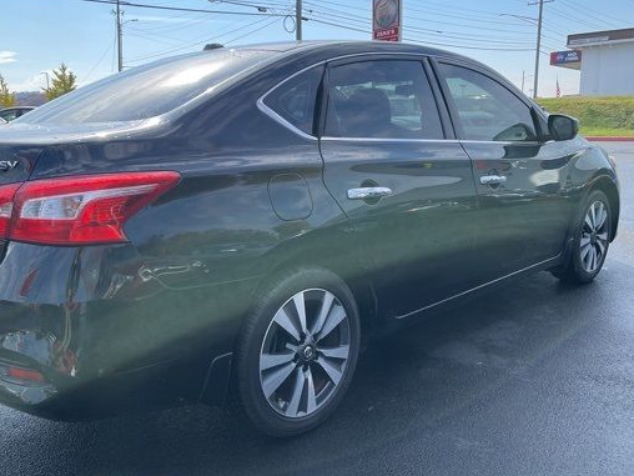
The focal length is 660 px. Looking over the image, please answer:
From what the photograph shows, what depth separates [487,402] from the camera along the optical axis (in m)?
3.33

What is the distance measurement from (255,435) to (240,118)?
1414mm

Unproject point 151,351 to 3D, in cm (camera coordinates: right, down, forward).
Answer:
(-60, 41, 238)

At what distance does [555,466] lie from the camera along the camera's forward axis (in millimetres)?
2771

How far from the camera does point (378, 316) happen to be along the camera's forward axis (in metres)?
3.34

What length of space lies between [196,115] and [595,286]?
3.84 meters

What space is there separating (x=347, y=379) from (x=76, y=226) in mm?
1534

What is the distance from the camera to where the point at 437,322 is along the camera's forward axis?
176 inches

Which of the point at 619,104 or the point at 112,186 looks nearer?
the point at 112,186

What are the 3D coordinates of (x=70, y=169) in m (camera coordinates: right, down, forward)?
(-0.85, -0.24, 2.26)

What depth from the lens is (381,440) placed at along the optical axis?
2.97 meters

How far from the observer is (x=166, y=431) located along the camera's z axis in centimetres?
302

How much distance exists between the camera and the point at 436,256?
3560 millimetres

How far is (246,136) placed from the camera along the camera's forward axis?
272 centimetres

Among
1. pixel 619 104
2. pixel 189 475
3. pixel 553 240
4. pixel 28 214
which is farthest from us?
pixel 619 104

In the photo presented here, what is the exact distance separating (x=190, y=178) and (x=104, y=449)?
4.32 feet

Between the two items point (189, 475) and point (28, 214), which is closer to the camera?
point (28, 214)

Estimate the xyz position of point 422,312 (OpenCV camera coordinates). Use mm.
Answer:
(570, 406, 3615)

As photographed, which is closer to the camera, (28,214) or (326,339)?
(28,214)

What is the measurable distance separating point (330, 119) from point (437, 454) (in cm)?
157

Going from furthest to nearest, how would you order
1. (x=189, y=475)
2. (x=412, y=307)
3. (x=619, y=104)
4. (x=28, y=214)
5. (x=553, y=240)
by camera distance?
(x=619, y=104) > (x=553, y=240) > (x=412, y=307) > (x=189, y=475) > (x=28, y=214)

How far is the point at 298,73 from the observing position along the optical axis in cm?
305

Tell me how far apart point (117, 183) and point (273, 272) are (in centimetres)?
77
